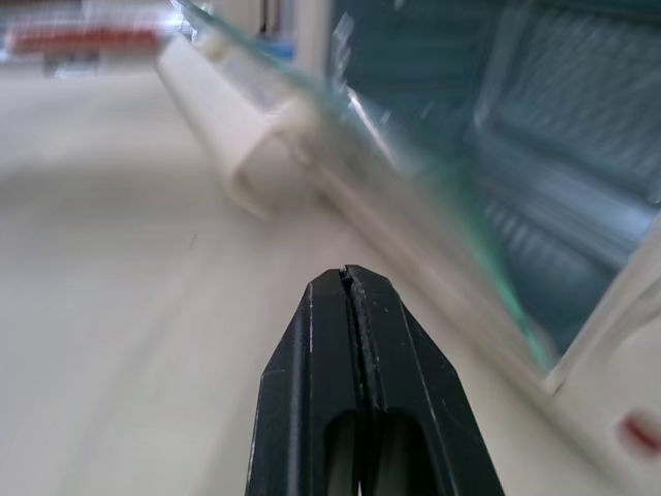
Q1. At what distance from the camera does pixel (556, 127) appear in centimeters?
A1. 35.9 centimeters

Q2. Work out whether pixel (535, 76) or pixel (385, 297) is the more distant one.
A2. pixel (535, 76)

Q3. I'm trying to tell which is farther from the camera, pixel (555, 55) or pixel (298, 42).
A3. pixel (555, 55)

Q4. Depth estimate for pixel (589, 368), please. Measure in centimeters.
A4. 14.8 centimeters

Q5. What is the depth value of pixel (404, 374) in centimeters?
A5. 6.1 centimeters

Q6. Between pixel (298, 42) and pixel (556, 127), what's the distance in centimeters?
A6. 23.6 centimeters

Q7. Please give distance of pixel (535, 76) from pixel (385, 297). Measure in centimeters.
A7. 37.8 centimeters

